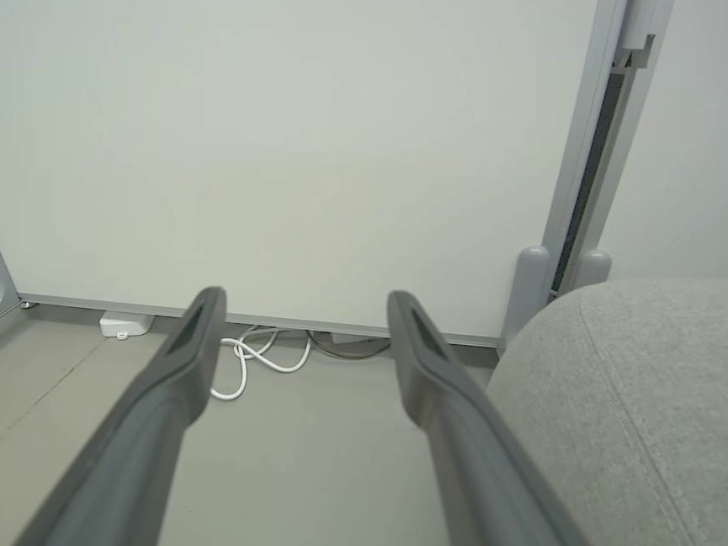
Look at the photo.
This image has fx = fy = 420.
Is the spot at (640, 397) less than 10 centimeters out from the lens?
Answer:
no
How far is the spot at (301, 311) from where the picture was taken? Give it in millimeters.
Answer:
705 millimeters
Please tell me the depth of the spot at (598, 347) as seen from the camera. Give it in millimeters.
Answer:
265 millimeters
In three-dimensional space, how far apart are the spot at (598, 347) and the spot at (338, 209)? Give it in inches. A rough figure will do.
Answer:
16 inches
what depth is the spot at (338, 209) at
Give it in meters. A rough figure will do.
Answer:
0.61 meters
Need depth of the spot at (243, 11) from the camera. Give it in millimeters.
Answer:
493 millimeters
